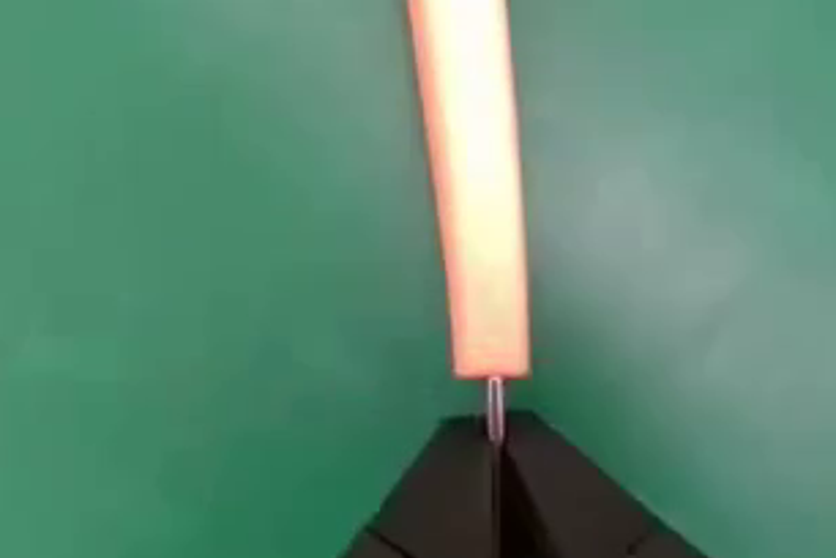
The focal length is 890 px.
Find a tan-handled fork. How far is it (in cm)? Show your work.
Pixel: (460, 86)
Edge pixels: (424, 132), (516, 124)
Size in the image = sqrt((516 - 424)^2 + (132 - 124)^2) = 92 px
Physical size ≈ 1.1 cm
Distance from the camera = focal length * physical size / size in the image = 890 * 1.1 / 92 = 10.6 cm
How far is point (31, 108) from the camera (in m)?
0.12
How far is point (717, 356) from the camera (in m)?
0.11
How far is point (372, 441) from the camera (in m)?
0.11
